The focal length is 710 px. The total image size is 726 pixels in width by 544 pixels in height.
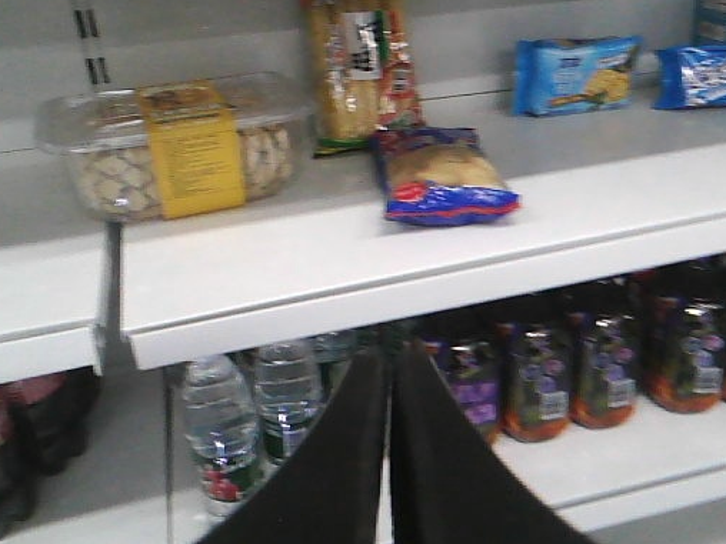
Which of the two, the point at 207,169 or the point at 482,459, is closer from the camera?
the point at 482,459

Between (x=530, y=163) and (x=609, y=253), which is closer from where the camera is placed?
(x=609, y=253)

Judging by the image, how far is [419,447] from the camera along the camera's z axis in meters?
0.088

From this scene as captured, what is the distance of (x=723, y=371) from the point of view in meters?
0.776

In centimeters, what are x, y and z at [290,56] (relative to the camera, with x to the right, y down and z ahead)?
(-8.6, -25.8, 83.1)

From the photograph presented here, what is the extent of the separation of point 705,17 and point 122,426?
2.977 ft

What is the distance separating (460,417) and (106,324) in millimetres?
514

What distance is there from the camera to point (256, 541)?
6.8 centimetres

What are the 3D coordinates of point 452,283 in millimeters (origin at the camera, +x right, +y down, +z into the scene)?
(74, 9, 576)

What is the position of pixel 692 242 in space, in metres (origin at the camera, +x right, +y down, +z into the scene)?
(0.291, -0.027, 0.612)

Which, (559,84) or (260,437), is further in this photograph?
(559,84)

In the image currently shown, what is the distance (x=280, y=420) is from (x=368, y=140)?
33.4cm

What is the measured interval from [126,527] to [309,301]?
322mm

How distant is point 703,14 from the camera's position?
0.927 m

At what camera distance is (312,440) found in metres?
0.087

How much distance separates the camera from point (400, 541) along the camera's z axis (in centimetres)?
10.0

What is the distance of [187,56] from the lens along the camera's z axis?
0.798m

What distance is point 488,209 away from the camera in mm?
608

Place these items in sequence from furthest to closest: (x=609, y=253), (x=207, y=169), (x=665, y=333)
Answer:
(x=665, y=333), (x=207, y=169), (x=609, y=253)

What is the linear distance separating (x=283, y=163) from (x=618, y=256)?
32.6 centimetres

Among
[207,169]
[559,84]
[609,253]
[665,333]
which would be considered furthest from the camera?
[559,84]

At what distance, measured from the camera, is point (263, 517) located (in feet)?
0.239

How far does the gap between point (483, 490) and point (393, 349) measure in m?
0.578
